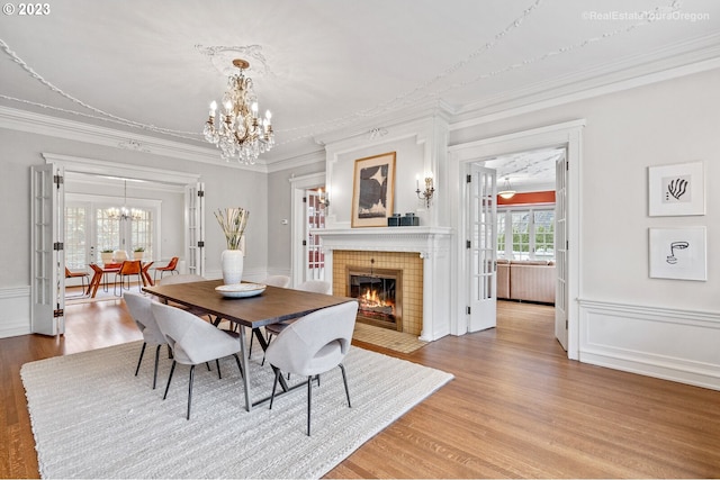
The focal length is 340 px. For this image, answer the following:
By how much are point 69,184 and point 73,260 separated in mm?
1851

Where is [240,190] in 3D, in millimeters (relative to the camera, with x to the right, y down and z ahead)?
(-2205, -911, 6266)

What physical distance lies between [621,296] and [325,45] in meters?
3.37

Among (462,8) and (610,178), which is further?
(610,178)

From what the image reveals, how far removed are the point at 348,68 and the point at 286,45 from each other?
61 cm

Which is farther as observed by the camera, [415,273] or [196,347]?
[415,273]

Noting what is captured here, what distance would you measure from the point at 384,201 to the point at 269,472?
3.21m

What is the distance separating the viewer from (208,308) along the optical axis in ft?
7.79

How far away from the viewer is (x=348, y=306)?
7.13 ft

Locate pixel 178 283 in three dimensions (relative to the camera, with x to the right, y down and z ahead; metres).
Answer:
(-1.97, 0.48, 3.69)

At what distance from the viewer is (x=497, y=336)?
4137 mm

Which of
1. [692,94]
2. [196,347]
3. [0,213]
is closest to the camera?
[196,347]

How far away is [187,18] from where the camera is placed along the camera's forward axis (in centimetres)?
235

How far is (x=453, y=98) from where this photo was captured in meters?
3.74

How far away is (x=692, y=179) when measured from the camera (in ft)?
9.05

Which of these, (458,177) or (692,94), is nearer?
(692,94)

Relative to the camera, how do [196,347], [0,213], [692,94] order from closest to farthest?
[196,347] → [692,94] → [0,213]

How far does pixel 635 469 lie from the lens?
1.75 m

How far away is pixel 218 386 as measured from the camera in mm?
2697

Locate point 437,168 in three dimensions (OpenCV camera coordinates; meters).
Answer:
(0.89, -0.84, 3.95)

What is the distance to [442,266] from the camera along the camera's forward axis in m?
4.08

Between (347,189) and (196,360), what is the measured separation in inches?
123

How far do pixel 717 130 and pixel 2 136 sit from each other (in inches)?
285
